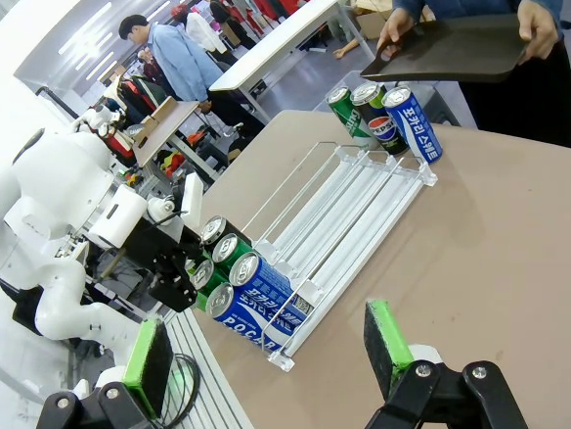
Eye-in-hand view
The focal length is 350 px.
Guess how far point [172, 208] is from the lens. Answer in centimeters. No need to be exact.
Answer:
Roughly 42 cm.
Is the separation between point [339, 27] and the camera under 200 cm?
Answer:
no
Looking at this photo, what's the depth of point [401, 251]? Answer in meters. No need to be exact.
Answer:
The camera is 0.49 m from point [401, 251].
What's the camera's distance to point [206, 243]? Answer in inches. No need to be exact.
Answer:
22 in.
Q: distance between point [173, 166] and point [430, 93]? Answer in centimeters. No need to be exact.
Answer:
About 272 cm apart.
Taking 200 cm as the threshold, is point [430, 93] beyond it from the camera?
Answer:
no
